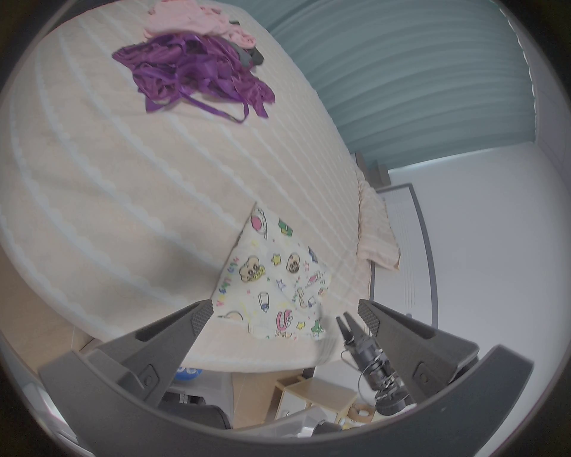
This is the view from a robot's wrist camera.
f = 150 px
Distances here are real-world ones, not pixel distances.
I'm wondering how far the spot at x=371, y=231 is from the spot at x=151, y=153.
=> 1.01 metres.
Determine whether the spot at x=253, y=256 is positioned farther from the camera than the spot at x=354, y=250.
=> Nope.
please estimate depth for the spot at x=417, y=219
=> 1.00 metres.
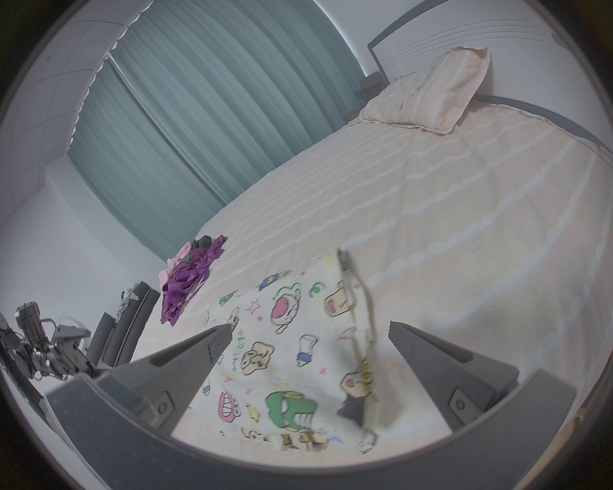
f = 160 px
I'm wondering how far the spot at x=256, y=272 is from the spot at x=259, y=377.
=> 0.23 metres.
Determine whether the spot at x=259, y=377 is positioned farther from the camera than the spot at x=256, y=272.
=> Nope.
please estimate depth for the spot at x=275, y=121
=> 1.18 metres.
